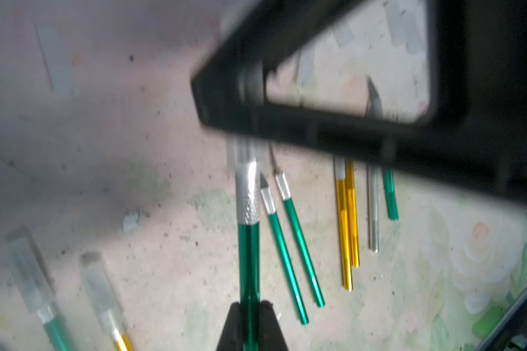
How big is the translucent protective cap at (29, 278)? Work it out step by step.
Actual size ≈ 4.2 cm
Edge pixels: (11, 240), (43, 308)
Size in pixels = sqrt((43 - 11)^2 + (308 - 240)^2) = 75 px
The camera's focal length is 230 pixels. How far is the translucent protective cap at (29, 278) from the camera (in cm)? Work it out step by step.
Distance from the camera = focal length * actual size / size in pixels = 230 * 4.2 / 75 = 12.9 cm
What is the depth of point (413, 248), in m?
0.241
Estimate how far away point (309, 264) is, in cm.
19.3
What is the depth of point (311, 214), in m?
0.201
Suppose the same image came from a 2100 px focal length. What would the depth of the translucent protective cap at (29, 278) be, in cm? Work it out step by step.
Distance from the camera = focal length * actual size / size in pixels = 2100 * 4.2 / 75 = 117.6 cm
